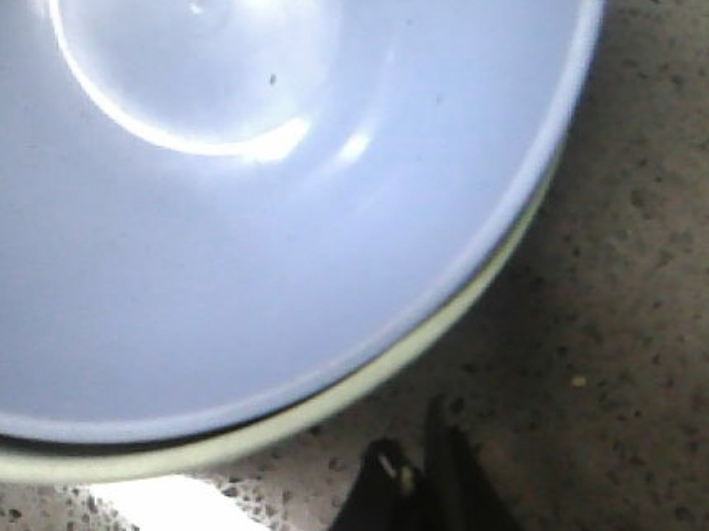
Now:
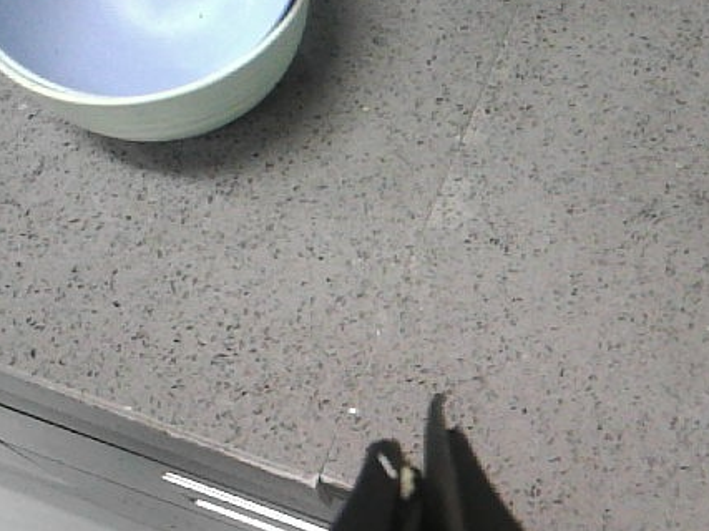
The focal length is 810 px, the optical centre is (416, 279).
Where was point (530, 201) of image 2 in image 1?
out of view
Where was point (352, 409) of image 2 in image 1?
out of view
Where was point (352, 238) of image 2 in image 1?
out of view
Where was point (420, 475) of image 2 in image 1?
on the gripper
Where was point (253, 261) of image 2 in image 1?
out of view
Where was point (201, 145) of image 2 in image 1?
hidden
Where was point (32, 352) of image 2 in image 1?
out of view
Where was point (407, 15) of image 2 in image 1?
out of view
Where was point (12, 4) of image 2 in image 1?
out of view
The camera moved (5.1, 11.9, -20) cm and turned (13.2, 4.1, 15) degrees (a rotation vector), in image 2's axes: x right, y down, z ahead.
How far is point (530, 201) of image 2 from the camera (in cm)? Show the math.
Same point in image 1: out of view, so can't triangulate
Estimated depth ≈ 32.3 cm
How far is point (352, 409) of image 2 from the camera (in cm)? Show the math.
Same point in image 1: out of view, so can't triangulate
Estimated depth ≈ 28.7 cm
